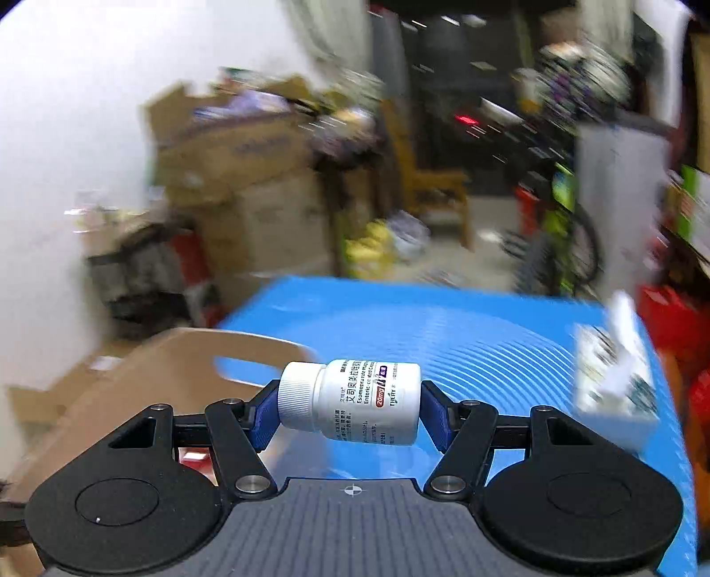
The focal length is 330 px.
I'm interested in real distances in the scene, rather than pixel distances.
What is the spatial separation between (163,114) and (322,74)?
4.206 ft

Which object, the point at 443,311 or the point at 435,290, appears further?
the point at 435,290

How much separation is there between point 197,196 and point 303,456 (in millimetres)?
821

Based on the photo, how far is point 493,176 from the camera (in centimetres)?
264.9

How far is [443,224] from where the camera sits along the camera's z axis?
2246 mm

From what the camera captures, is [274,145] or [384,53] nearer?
[274,145]

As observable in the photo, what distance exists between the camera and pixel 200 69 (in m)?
1.21

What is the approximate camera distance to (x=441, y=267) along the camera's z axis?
1646 millimetres

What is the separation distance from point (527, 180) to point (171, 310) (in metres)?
2.04

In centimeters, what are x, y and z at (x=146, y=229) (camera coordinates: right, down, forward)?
(-64.9, -26.4, 86.9)

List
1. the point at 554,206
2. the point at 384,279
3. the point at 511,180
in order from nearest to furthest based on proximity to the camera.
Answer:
the point at 554,206 < the point at 384,279 < the point at 511,180

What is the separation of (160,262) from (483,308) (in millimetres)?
1048

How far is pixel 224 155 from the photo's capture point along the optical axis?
0.78 meters

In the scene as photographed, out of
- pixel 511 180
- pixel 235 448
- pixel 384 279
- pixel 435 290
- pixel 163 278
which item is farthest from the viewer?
pixel 511 180

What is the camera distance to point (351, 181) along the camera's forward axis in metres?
1.47

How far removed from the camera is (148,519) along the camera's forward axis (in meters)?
0.04

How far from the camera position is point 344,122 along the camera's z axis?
1330 millimetres

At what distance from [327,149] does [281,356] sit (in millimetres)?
1013

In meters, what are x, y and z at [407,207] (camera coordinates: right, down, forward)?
(0.309, -0.608, 1.820)

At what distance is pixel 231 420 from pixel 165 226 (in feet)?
3.55

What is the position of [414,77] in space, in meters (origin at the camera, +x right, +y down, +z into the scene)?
(0.488, -1.892, 2.128)

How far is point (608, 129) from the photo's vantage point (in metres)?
0.86

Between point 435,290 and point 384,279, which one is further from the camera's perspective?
point 384,279
